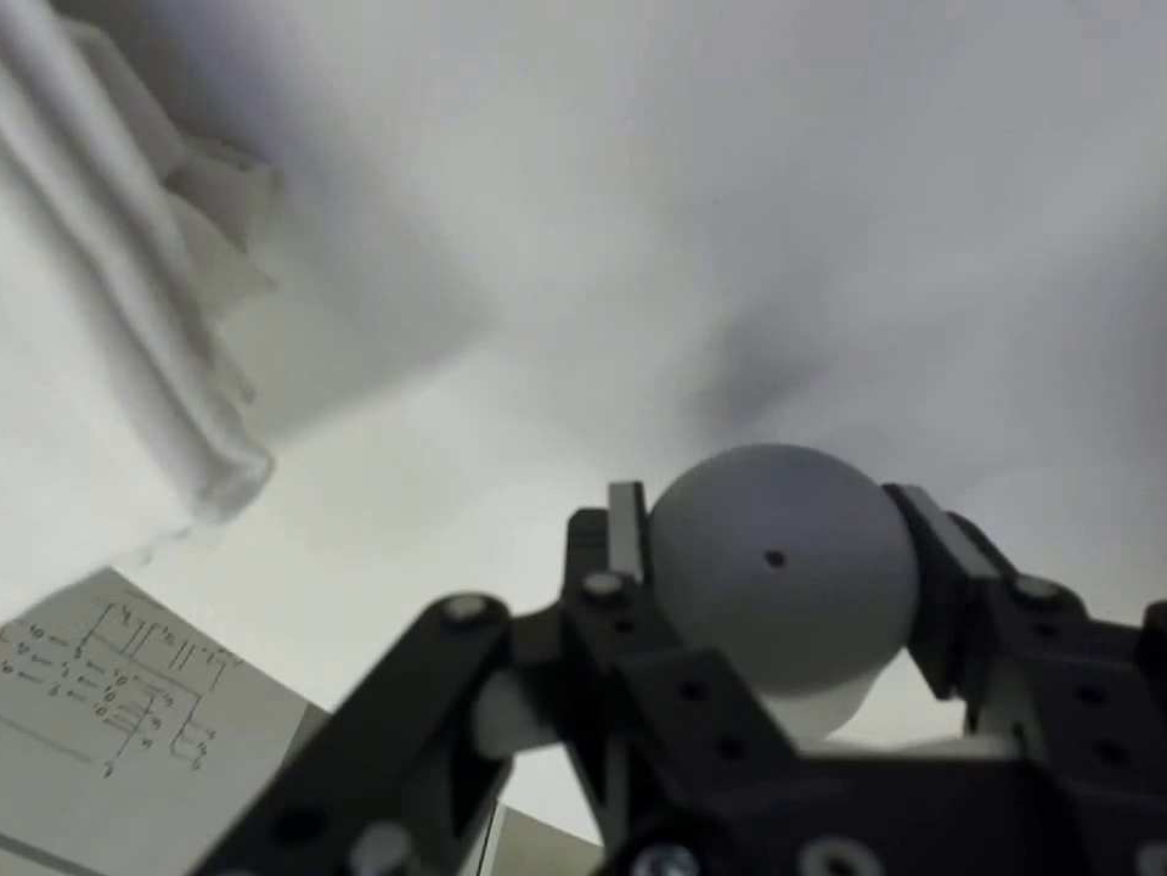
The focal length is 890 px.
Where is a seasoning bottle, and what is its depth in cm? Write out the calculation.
Location: (784, 579)
Edges: (684, 473), (889, 660)
Apparent size = √((889 - 684)² + (660 - 473)²) = 277 px
True size ≈ 4.9 cm
Distance = focal length · true size / apparent size = 890 · 4.9 / 277 = 15.7 cm
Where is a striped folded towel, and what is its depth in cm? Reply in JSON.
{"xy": [0, 342], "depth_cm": 13.5}
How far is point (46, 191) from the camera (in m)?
0.123
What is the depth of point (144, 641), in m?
1.353
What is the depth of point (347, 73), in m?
0.150
